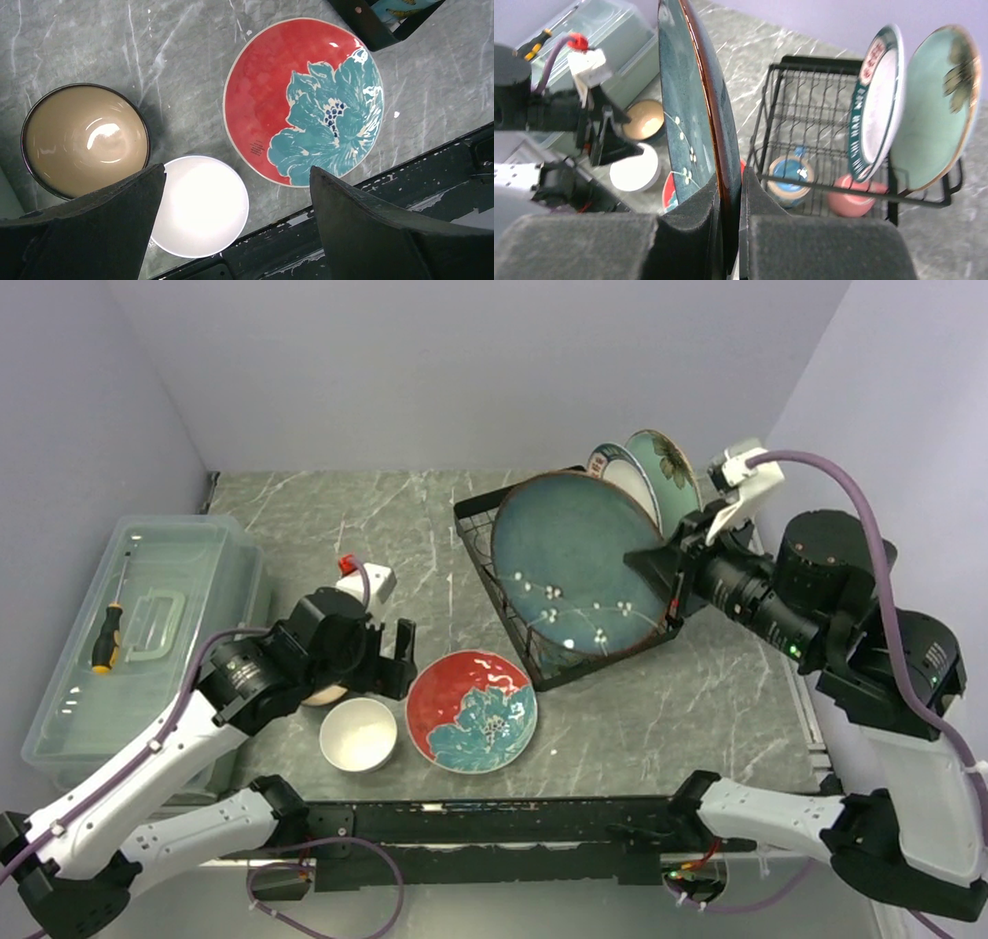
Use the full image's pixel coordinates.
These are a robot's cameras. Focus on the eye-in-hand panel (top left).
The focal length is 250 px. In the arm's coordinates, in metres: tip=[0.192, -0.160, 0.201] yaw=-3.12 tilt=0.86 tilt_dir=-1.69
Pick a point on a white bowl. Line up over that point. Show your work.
White bowl: at (200, 204)
Where the gripper would land: (220, 148)
Offset right in the picture: about -0.026 m
Offset up in the picture: about -0.072 m
Picture right, in the arm's axes = (cos(yaw), sin(yaw)) = (cos(-3.12), sin(-3.12)) = (-1.000, -0.022)
Picture up, in the arm's axes = (-sin(yaw), cos(yaw)) = (0.022, -1.000)
Move = offset right * picture right + offset up * picture up = -0.026 * (-1.000, -0.022) + (-0.072) * (0.022, -1.000) = (0.024, 0.073) m
Goal = tip + move = (0.192, -0.160) + (0.024, 0.073) = (0.216, -0.087) m
Distance to move = sqrt(0.024^2 + 0.073^2) = 0.077 m
Lined up before the move (within 0.02 m)? 0.077 >= 0.02, so no
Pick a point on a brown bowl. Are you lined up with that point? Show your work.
Brown bowl: at (84, 137)
Where the gripper would land: (220, 148)
Offset right in the picture: about -0.162 m
Offset up in the picture: about 0.014 m
Picture right, in the arm's axes = (cos(yaw), sin(yaw)) = (cos(-3.12), sin(-3.12)) = (-1.000, -0.022)
Picture up, in the arm's axes = (-sin(yaw), cos(yaw)) = (0.022, -1.000)
Move = offset right * picture right + offset up * picture up = -0.162 * (-1.000, -0.022) + 0.014 * (0.022, -1.000) = (0.162, -0.010) m
Goal = tip + move = (0.192, -0.160) + (0.162, -0.010) = (0.354, -0.170) m
Distance to move = sqrt(0.162^2 + (-0.010)^2) = 0.162 m
Lined up (within 0.02 m)? 0.162 >= 0.02, so no
